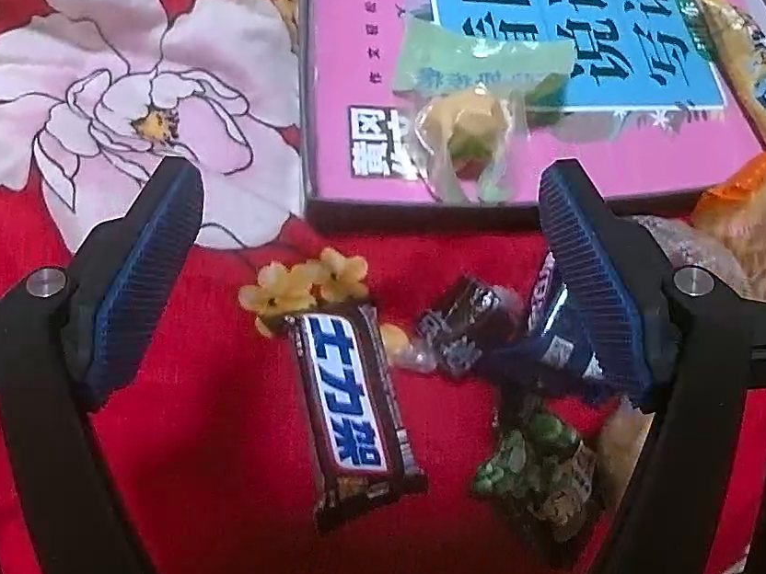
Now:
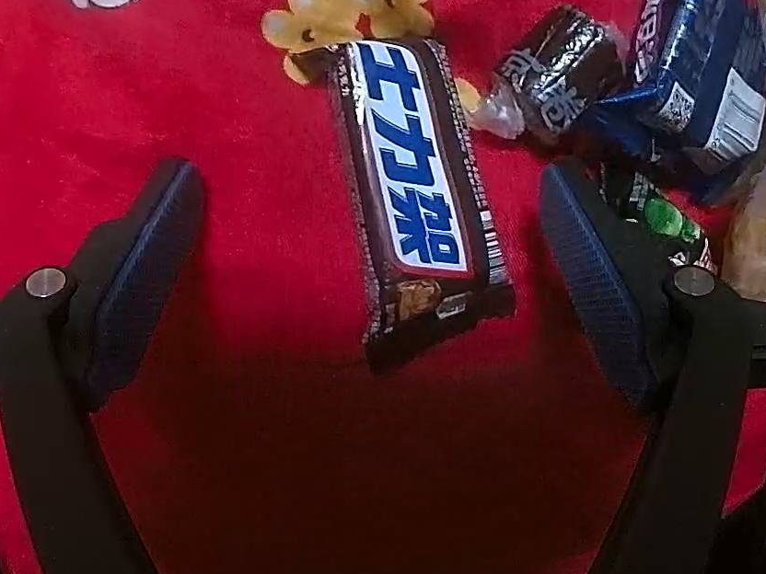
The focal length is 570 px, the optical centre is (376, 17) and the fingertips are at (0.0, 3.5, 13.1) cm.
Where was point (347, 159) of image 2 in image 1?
[300, 395]
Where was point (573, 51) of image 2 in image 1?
[477, 312]
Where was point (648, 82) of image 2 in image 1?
[534, 335]
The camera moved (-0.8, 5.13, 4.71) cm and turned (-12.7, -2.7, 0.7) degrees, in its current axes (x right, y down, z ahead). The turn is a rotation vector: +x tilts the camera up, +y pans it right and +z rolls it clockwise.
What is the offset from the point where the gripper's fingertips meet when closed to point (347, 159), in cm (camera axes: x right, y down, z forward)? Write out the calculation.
In image 1: (300, 395)
Lens distortion: too large to triangulate
Depth by eye ≈ 12.5 cm
Right of the camera = (x - centre x) · depth / focal length = (347 - 376) · 12.5 / 570 = -0.6 cm
Down from the camera = (y - centre y) · depth / focal length = (159 - 17) · 12.5 / 570 = 3.1 cm
Offset = (right, down, depth) - fingertips = (-0.6, 3.1, 12.5) - (0.0, 3.5, 13.1) = (-0.6, -0.4, -0.6) cm
Between the fingers? yes
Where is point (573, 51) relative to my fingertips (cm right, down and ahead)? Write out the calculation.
In image 1: (477, 312)
Lens distortion: too large to triangulate
Depth by eye ≈ 13.9 cm
Right of the camera ≈ 5.0 cm
Down from the camera ≈ 0.9 cm
Offset = (right, down, depth) - fingertips = (5.0, 0.9, 13.9) - (0.0, 3.5, 13.1) = (5.0, -2.6, 0.8) cm
Between the fingers? no
